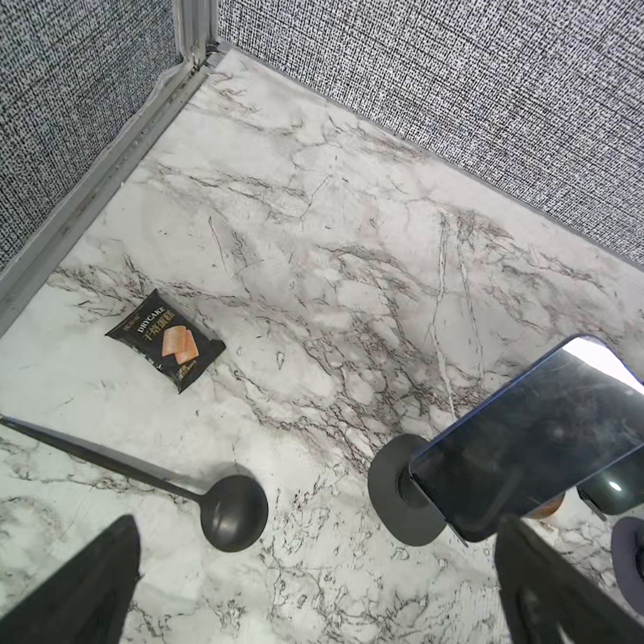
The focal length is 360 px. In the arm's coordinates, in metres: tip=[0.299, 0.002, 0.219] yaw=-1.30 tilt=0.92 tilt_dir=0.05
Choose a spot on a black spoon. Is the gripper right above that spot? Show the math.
Black spoon: at (233, 504)
Spot straight below the gripper: (240, 511)
Gap right in the image ~ -0.005 m
Gap up in the image ~ 0.004 m
Image right, in the arm's axes = (cos(yaw), sin(yaw)) = (cos(-1.30), sin(-1.30)) = (0.267, -0.964)
Image up, in the arm's axes = (-sin(yaw), cos(yaw)) = (0.964, 0.267)
Move = gap right * image right + gap up * image up = -0.005 * (0.267, -0.964) + 0.004 * (0.964, 0.267) = (0.003, 0.006) m
Goal = tip + move = (0.299, 0.002) + (0.003, 0.006) = (0.302, 0.008) m
Distance to move = sqrt(0.003**2 + 0.006**2) = 0.007 m
Lined up (within 0.02 m)? 0.007 < 0.02, so yes
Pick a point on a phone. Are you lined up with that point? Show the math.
Phone: at (573, 414)
Spot straight below the gripper: (240, 511)
Gap right in the image ~ 0.182 m
Gap up in the image ~ 0.050 m
Image right, in the arm's axes = (cos(yaw), sin(yaw)) = (cos(-1.30), sin(-1.30)) = (0.267, -0.964)
Image up, in the arm's axes = (-sin(yaw), cos(yaw)) = (0.964, 0.267)
Move = gap right * image right + gap up * image up = 0.182 * (0.267, -0.964) + 0.050 * (0.964, 0.267) = (0.097, -0.162) m
Goal = tip + move = (0.299, 0.002) + (0.097, -0.162) = (0.396, -0.160) m
Distance to move = sqrt(0.097**2 + (-0.162)**2) = 0.189 m
Lined up (within 0.02 m)? 0.189 >= 0.02, so no
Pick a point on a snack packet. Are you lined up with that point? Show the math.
Snack packet: at (155, 329)
Spot straight below the gripper: (240, 511)
Gap right in the image ~ -0.077 m
Gap up in the image ~ 0.123 m
Image right, in the arm's axes = (cos(yaw), sin(yaw)) = (cos(-1.30), sin(-1.30)) = (0.267, -0.964)
Image up, in the arm's axes = (-sin(yaw), cos(yaw)) = (0.964, 0.267)
Move = gap right * image right + gap up * image up = -0.077 * (0.267, -0.964) + 0.123 * (0.964, 0.267) = (0.098, 0.107) m
Goal = tip + move = (0.299, 0.002) + (0.098, 0.107) = (0.397, 0.109) m
Distance to move = sqrt(0.098**2 + 0.107**2) = 0.145 m
Lined up (within 0.02 m)? 0.145 >= 0.02, so no
